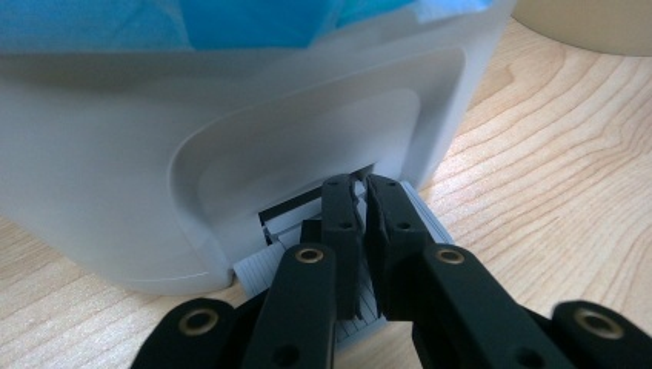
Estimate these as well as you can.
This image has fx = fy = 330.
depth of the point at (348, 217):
8 centimetres.
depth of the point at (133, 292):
11 centimetres.
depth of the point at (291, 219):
10 centimetres.
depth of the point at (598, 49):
21 centimetres.
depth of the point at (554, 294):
11 centimetres.
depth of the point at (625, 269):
12 centimetres.
